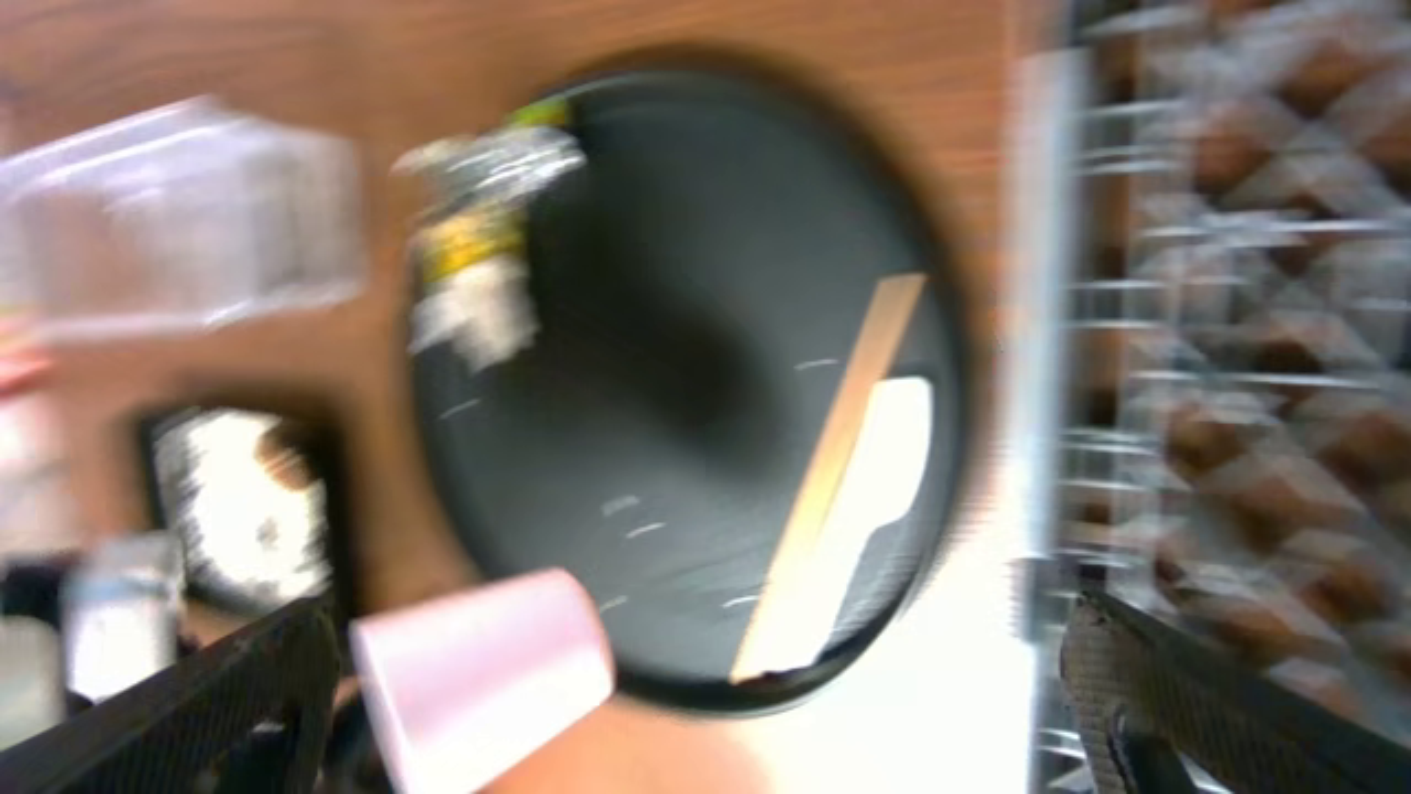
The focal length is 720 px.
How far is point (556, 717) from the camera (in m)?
0.26
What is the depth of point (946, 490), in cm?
33.7
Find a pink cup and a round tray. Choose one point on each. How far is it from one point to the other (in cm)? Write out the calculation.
Pink cup: pixel (481, 662), depth ≈ 25.0 cm
Round tray: pixel (620, 448), depth ≈ 42.9 cm
Offset in the image plane ≈ 6.8 cm
Depth offset = 42.9 - 25.0 = 17.9 cm
Distance = sqrt(offset in the image plane^2 + depth offset^2) = sqrt(6.8^2 + 17.9^2) = 19.1 cm
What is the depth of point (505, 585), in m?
0.28
